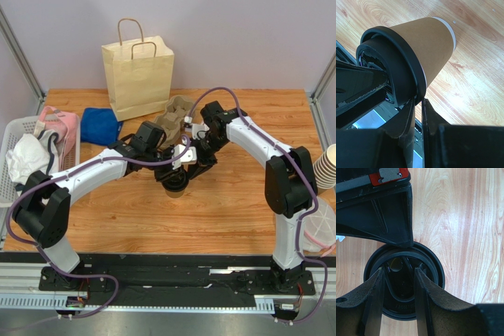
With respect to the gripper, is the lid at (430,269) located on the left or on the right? right
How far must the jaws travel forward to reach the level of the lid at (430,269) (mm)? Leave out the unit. 6
